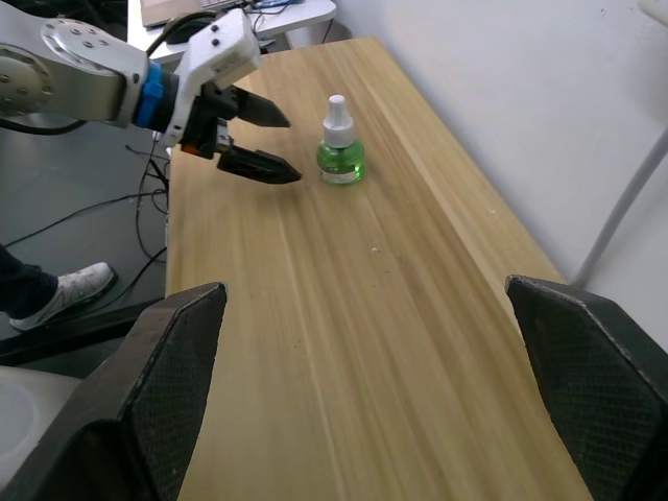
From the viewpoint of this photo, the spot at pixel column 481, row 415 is 0.231m away.
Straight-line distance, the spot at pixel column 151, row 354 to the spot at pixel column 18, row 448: 0.289m.
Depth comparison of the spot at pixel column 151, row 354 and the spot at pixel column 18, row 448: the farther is the spot at pixel column 18, row 448.
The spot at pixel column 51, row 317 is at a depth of 1.019m.
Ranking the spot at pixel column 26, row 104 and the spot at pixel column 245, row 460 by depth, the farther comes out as the spot at pixel column 26, row 104.
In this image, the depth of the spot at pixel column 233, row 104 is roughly 0.329m.
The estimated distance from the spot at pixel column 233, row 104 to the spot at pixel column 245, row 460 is 0.258m.
